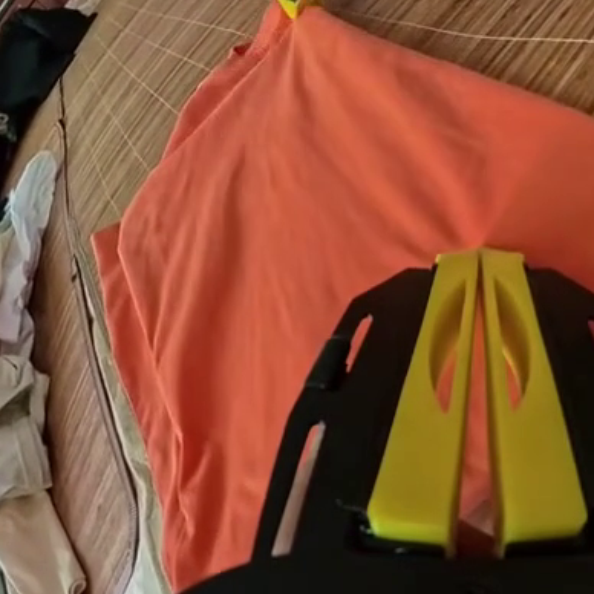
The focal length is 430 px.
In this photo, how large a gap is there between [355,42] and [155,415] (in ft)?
1.196

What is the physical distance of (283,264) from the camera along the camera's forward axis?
0.312 metres

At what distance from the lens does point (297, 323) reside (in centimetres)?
28.0

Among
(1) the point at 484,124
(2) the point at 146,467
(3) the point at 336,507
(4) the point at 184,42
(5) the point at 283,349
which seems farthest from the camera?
(4) the point at 184,42

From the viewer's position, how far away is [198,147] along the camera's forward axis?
464 mm

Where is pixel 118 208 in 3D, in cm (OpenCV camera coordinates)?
(-25.8, -11.6, 60.7)

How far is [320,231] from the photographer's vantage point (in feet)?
0.970

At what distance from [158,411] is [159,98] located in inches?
19.52

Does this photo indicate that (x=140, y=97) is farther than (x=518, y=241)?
Yes

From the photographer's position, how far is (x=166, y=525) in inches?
12.51

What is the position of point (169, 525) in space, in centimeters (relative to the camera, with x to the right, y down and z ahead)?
(-11.0, 17.1, 31.6)

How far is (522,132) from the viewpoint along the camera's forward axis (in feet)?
0.647

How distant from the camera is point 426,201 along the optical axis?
236 millimetres

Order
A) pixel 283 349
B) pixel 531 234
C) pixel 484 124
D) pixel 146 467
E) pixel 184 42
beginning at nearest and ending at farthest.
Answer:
pixel 531 234
pixel 484 124
pixel 283 349
pixel 146 467
pixel 184 42

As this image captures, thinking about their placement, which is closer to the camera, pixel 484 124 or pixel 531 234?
pixel 531 234

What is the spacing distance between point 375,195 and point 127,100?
2.257ft

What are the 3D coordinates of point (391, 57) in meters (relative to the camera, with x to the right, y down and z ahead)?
(0.064, -0.194, 0.315)

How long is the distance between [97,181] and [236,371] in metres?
0.556

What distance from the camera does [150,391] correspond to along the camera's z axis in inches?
15.22

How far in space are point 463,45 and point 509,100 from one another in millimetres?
125

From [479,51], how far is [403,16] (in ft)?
0.398

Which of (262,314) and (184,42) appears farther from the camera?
(184,42)

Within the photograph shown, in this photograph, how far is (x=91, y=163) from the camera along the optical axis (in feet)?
2.540
